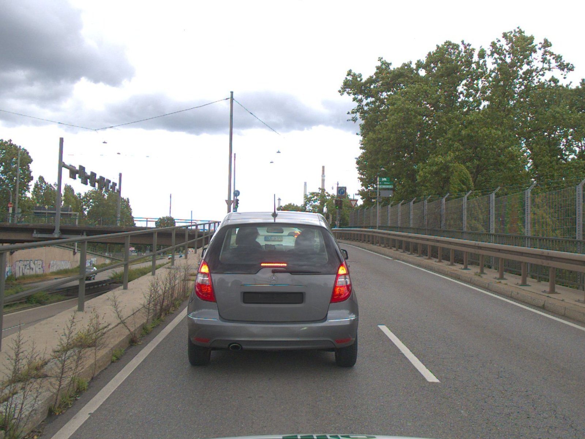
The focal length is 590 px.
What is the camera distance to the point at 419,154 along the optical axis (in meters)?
37.6

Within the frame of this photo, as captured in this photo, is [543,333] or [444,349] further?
[543,333]

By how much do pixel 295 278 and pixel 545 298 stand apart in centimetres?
683

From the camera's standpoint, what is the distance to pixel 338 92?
44707mm

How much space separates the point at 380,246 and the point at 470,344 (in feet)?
74.3

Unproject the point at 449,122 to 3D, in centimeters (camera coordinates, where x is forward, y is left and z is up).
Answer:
(4017, -1074, 633)

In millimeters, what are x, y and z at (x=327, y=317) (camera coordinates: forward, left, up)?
(5705, -338, -900)

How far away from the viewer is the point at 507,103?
36534mm

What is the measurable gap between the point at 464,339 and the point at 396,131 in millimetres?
29937

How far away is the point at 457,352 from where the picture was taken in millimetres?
7025

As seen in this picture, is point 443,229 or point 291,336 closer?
point 291,336

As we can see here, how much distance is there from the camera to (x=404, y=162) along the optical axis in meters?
37.0

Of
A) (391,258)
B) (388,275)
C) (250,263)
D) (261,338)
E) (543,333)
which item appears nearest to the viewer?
(261,338)

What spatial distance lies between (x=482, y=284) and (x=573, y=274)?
2048mm

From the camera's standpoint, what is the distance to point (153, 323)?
26.4ft

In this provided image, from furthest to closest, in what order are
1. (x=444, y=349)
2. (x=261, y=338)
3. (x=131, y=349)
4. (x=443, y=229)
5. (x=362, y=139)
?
1. (x=362, y=139)
2. (x=443, y=229)
3. (x=444, y=349)
4. (x=131, y=349)
5. (x=261, y=338)

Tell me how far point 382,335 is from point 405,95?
98.2 ft

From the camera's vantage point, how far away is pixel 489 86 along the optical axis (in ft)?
131

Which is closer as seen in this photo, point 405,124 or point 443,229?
point 443,229

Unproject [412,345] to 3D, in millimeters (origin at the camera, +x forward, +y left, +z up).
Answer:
(7331, -1499, -1488)

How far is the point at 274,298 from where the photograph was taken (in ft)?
19.0

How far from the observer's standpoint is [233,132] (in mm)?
51017

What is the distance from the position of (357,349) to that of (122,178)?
7785 cm
